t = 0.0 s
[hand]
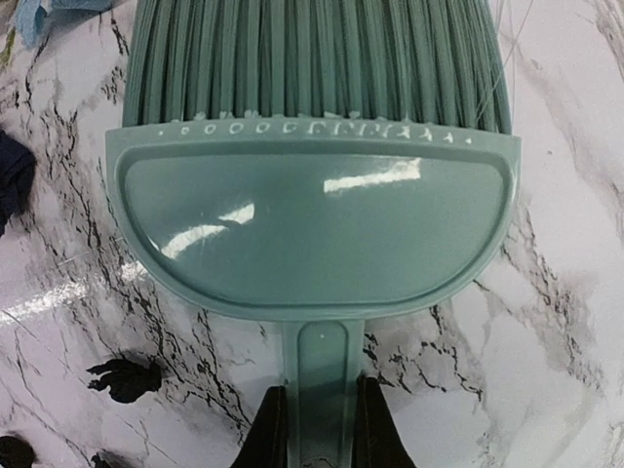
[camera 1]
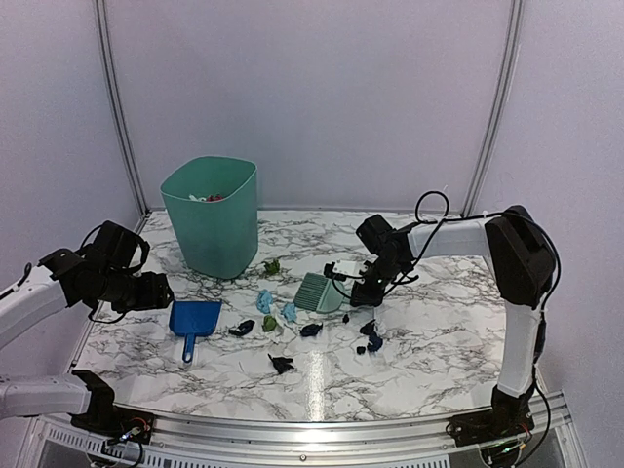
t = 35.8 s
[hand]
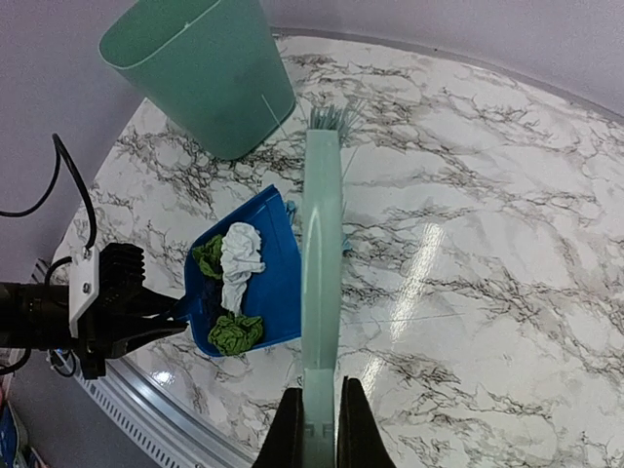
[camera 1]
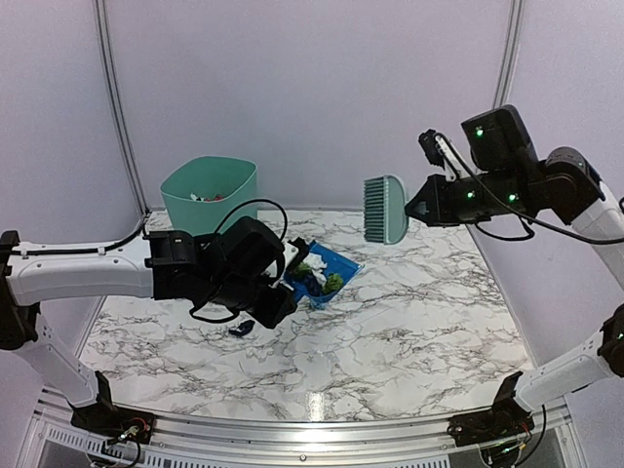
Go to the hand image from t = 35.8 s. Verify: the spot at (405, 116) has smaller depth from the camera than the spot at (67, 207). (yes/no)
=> Yes
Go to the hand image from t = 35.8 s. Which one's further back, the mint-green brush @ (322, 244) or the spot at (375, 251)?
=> The spot at (375, 251)
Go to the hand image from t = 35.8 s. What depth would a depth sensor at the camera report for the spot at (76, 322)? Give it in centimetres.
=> 20.4 centimetres
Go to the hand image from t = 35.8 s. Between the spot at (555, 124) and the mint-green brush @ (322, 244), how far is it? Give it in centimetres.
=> 55.5 centimetres
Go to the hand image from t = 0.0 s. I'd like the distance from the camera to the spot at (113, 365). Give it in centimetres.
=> 8.8 centimetres
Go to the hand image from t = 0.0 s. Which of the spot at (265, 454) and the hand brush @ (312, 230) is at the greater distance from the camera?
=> The hand brush @ (312, 230)
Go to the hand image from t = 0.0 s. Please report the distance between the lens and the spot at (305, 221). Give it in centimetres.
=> 8.7 centimetres
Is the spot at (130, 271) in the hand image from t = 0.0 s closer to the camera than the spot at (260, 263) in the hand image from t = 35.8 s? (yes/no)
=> Yes
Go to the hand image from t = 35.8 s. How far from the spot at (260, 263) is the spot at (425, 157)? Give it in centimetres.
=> 31.9 centimetres
